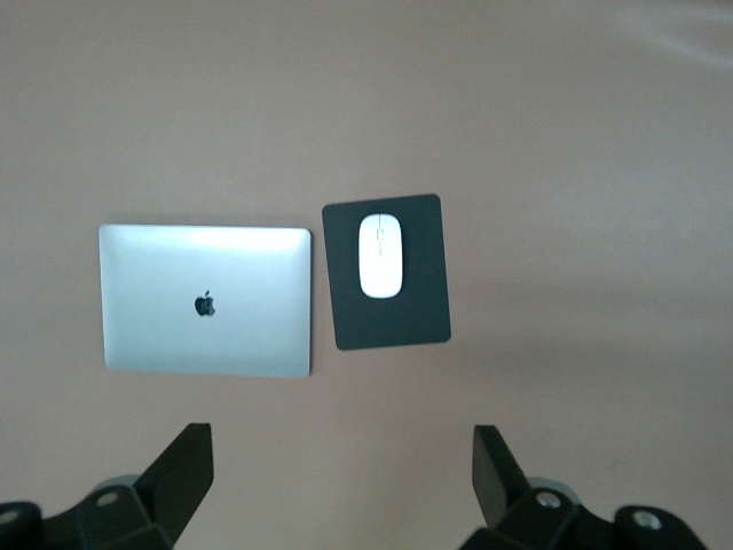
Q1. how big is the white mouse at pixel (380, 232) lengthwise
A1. Around 113 millimeters, longest side.

